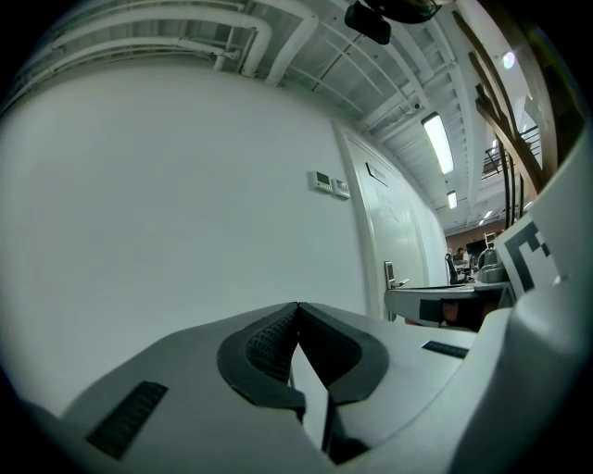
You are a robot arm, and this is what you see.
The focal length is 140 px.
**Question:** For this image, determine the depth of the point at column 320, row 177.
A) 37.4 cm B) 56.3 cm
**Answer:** B

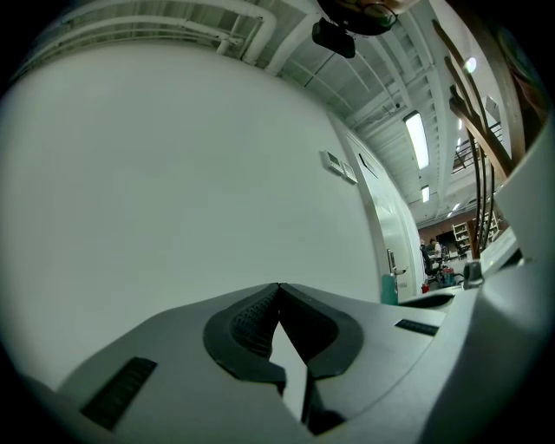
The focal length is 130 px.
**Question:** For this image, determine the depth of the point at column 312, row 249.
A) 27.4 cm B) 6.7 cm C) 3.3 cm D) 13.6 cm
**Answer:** A

